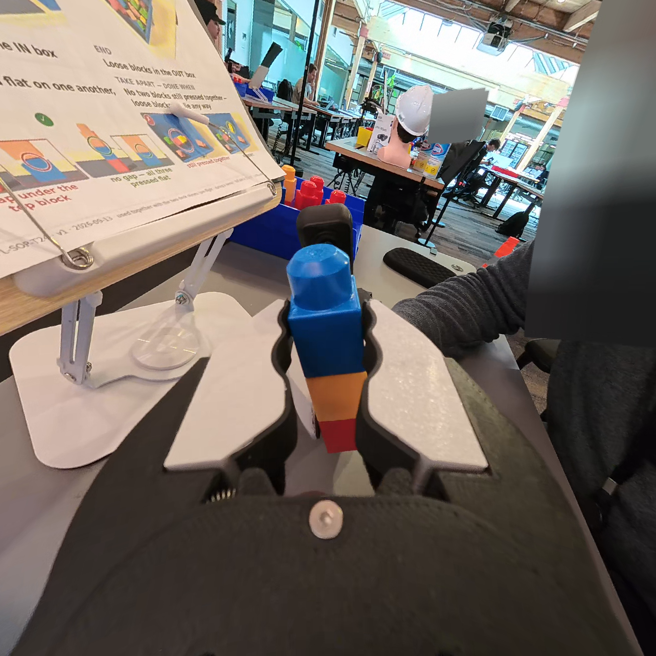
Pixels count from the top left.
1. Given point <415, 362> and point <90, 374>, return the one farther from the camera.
point <90, 374>
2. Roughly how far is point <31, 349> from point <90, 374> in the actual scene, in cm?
6.7 centimeters
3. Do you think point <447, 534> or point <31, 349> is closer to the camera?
point <447, 534>
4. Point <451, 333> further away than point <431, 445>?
yes
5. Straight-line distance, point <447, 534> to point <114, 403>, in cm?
29.4 centimeters
